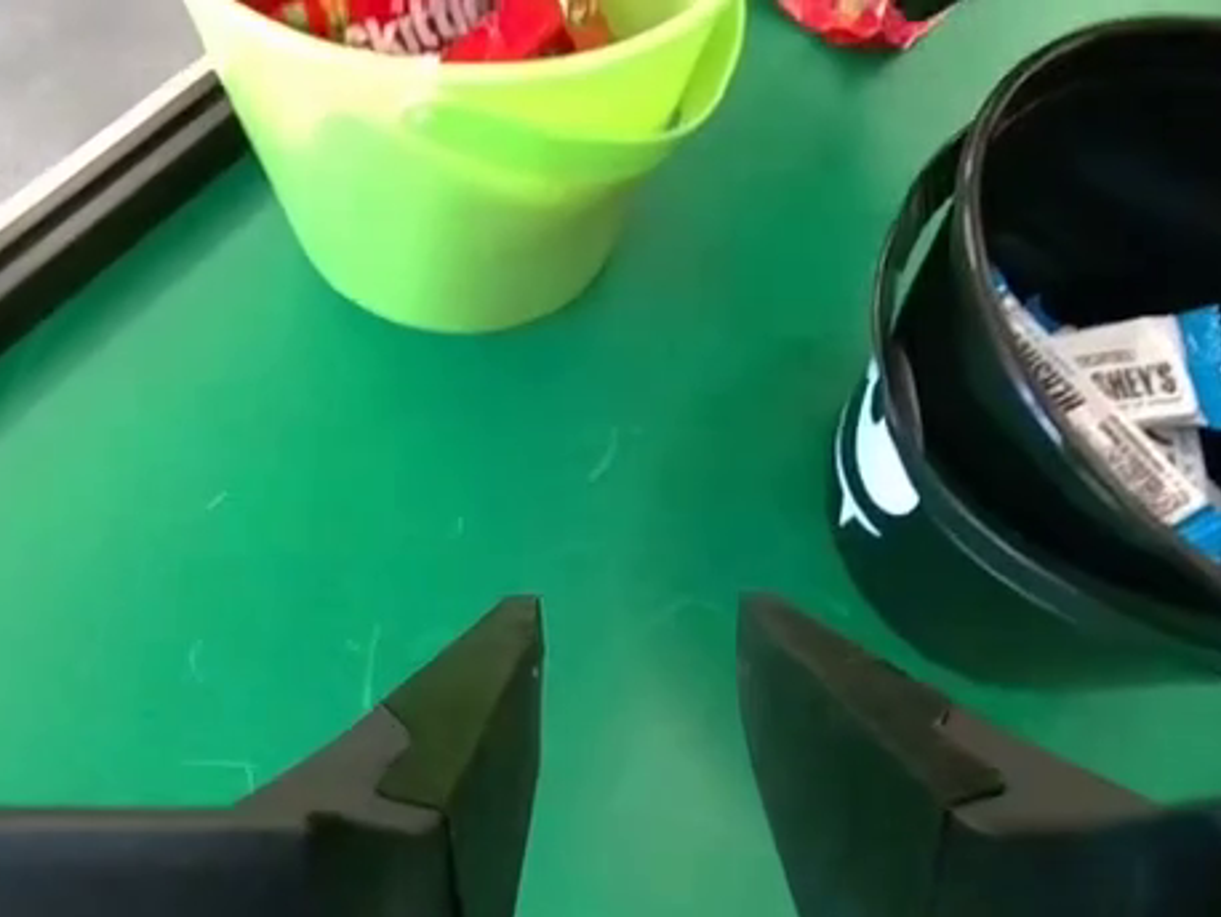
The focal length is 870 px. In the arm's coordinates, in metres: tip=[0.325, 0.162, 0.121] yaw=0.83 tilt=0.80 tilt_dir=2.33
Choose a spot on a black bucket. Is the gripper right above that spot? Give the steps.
Black bucket: at (1171, 174)
Spot straight below the gripper: (577, 775)
Gap right in the image ≈ 0.151 m
Gap up in the image ≈ 0.142 m
Image right, in the arm's axes = (cos(yaw), sin(yaw)) = (cos(0.83), sin(0.83)) = (0.675, 0.738)
Image up, in the arm's axes = (-sin(yaw), cos(yaw)) = (-0.738, 0.675)
Move = gap right × image right + gap up × image up = 0.151 × (0.675, 0.738) + 0.142 × (-0.738, 0.675) = (-0.003, 0.207) m
Goal = tip + move = (0.325, 0.162) + (-0.003, 0.207) = (0.322, 0.369) m
Distance to move = √((-0.003)² + 0.207²) = 0.207 m
Lined up (within 0.02 m)? 0.207 ≥ 0.02, so no
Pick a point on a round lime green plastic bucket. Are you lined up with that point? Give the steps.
Round lime green plastic bucket: at (454, 171)
Spot straight below the gripper: (577, 775)
Gap right in the image ≈ -0.034 m
Gap up in the image ≈ 0.115 m
Image right, in the arm's axes = (cos(yaw), sin(yaw)) = (cos(0.83), sin(0.83)) = (0.675, 0.738)
Image up, in the arm's axes = (-sin(yaw), cos(yaw)) = (-0.738, 0.675)
Move = gap right × image right + gap up × image up = -0.034 × (0.675, 0.738) + 0.115 × (-0.738, 0.675) = (-0.108, 0.053) m
Goal = tip + move = (0.325, 0.162) + (-0.108, 0.053) = (0.217, 0.215) m
Distance to move = √((-0.108)² + 0.053²) = 0.120 m
Lined up (within 0.02 m)? 0.120 ≥ 0.02, so no
